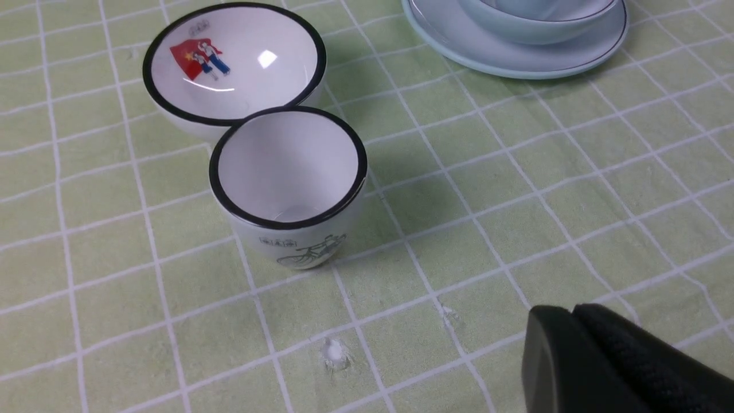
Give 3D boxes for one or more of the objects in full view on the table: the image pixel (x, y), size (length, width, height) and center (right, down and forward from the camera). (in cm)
1. white bowl: [289, 182], [7.3, 7.2, 7.6], [-3.9, 0.0, 28.3] cm

